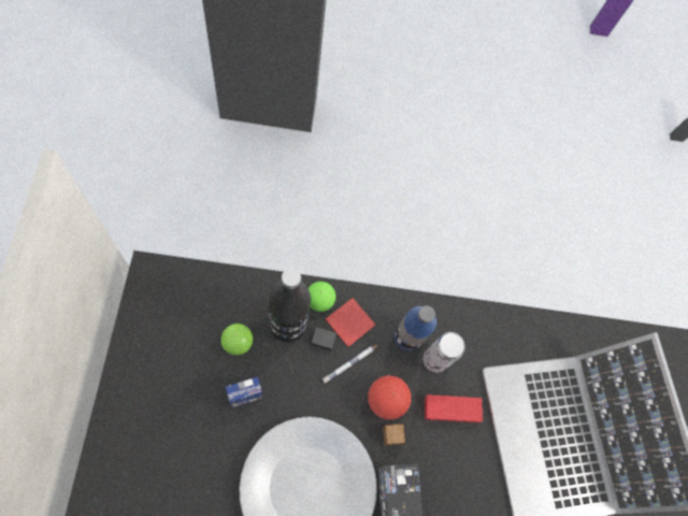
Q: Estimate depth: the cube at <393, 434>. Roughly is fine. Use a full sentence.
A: The distance from the camera to the cube at <393, 434> is 1.2 m.
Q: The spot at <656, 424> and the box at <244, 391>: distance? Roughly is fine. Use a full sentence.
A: Measured point to point, the spot at <656, 424> and the box at <244, 391> are 0.8 m apart.
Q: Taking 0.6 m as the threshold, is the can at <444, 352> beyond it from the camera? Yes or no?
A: Yes
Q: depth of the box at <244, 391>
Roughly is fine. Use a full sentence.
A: By my estimate, the box at <244, 391> is 1.2 m from the camera.
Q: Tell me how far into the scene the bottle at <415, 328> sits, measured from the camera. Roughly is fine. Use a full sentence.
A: The bottle at <415, 328> appears at a camera distance of 1.2 m.
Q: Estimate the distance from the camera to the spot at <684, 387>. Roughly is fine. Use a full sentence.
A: Seen from the camera, the spot at <684, 387> lies at a depth of 1.3 m.
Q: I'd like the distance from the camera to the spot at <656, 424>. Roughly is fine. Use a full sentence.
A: The spot at <656, 424> appears at a camera distance of 1.2 m.
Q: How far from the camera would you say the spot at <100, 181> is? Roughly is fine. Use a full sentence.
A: The photo places the spot at <100, 181> at a depth of 2.4 m.
